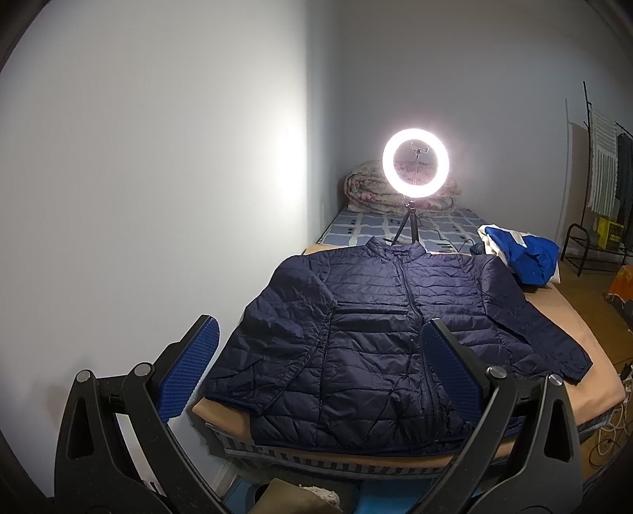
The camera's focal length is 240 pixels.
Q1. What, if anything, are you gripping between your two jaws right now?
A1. Nothing; the jaws are open.

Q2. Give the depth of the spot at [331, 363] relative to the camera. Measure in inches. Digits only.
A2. 15.8

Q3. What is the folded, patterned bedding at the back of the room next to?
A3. The wall, behind the ring light.

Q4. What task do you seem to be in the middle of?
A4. It looks like a jacket laid out flat is about to be folded or is being straightened.

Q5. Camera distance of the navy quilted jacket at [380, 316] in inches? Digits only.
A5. 20.1

